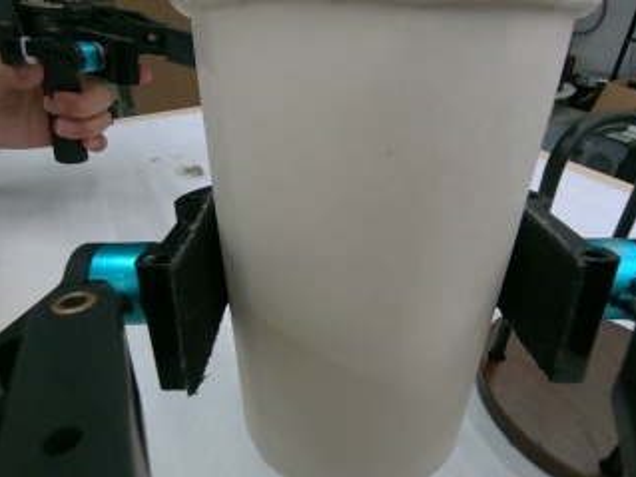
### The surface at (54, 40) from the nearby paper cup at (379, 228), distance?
Somewhere around 26.3 centimeters.

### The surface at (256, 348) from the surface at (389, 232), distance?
Somewhere around 4.0 centimeters.

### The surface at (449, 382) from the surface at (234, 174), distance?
Somewhere around 5.8 centimeters.

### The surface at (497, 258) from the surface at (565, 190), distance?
Somewhere around 38.9 centimeters.

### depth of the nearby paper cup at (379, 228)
Roughly 6.5 centimeters.

